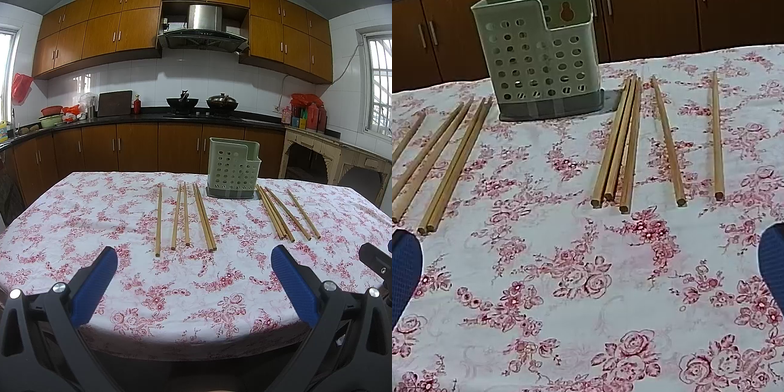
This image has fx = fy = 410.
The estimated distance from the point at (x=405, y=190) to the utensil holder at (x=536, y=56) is 20.2 cm.
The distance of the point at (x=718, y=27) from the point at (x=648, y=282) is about 150.8 cm.
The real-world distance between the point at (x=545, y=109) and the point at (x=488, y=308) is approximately 27.1 cm.
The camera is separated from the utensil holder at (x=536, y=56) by 42.4 cm.
